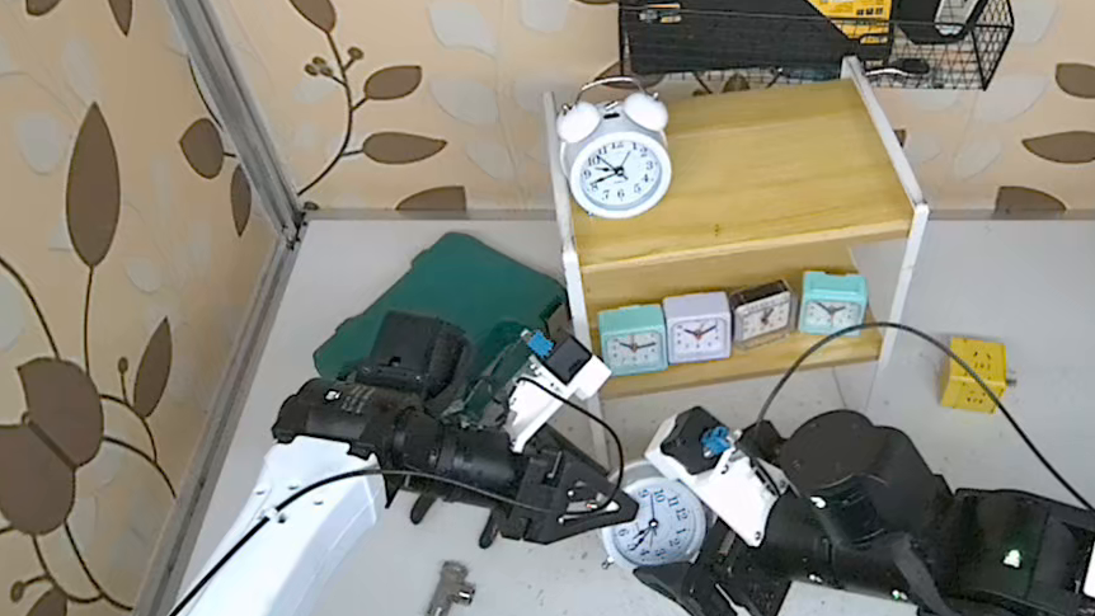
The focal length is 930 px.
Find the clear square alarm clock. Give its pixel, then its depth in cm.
(760, 315), 87.5 cm
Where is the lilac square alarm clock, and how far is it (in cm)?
(699, 325), 86.0 cm
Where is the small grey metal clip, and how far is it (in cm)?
(452, 586), 89.9 cm
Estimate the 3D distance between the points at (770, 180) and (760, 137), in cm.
5.4
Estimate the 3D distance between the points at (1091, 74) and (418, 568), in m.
0.935
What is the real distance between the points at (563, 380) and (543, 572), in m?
0.323
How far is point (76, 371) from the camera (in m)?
0.859
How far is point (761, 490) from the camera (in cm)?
58.0
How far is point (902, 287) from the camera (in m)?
0.814
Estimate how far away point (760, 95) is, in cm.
87.6
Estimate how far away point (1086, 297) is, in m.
1.159
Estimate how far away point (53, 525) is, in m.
0.825
